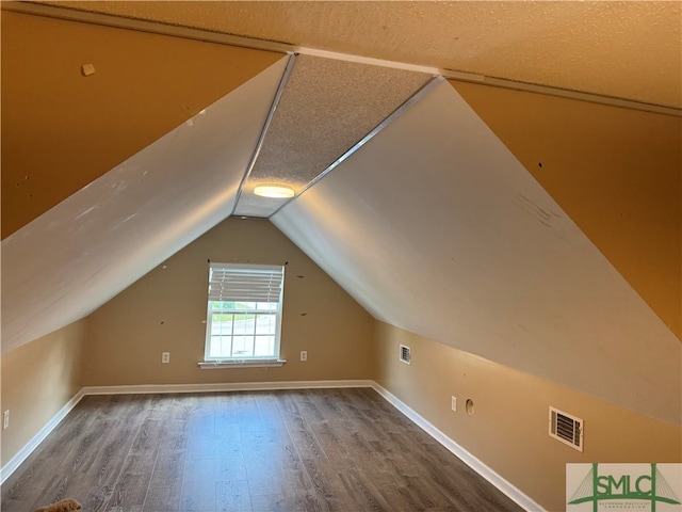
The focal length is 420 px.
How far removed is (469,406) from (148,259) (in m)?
3.04

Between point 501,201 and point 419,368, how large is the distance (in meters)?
3.19

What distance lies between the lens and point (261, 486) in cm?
290

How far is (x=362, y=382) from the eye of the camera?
556 cm

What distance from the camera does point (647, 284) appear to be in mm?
1373

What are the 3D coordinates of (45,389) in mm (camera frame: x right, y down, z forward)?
(-2488, 1125, 3543)

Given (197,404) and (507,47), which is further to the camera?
(197,404)

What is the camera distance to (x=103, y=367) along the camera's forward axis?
189 inches

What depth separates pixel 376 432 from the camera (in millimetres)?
3980

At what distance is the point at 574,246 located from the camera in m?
1.39

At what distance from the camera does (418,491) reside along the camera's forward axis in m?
2.95

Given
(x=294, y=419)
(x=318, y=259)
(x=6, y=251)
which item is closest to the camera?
(x=6, y=251)

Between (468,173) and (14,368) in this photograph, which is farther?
(14,368)

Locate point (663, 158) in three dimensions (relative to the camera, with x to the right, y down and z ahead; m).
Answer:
(1.03, -0.31, 1.34)

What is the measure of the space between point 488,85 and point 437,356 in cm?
317

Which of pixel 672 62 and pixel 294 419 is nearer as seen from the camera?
pixel 672 62

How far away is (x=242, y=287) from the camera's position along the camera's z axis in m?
5.21

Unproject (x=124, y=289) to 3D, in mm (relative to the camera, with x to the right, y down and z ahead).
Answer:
(-2452, 380, 4762)

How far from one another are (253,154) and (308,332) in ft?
12.0

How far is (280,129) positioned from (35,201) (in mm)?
939

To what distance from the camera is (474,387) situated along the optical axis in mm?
3389

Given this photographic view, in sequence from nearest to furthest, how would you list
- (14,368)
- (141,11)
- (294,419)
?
(141,11), (14,368), (294,419)

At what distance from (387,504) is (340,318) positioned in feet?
9.54
